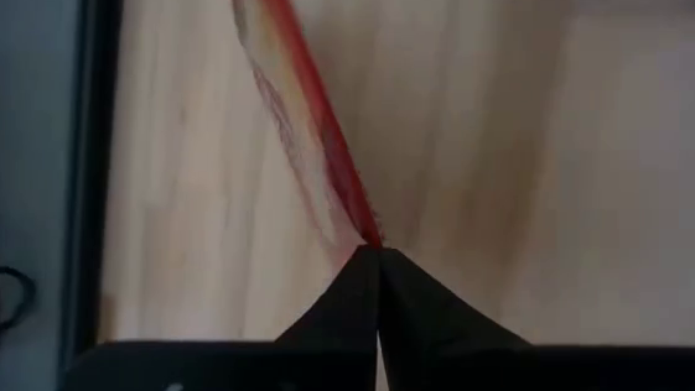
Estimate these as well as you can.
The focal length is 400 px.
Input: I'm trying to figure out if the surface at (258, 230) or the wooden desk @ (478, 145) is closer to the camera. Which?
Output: The wooden desk @ (478, 145).
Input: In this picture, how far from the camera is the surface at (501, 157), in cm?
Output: 17.7 centimetres.
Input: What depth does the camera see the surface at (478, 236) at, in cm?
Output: 18.3 centimetres.
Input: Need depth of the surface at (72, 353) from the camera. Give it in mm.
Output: 291 millimetres.
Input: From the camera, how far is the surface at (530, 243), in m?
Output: 0.174 metres.
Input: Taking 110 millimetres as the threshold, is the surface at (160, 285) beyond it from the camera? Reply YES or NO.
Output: YES.
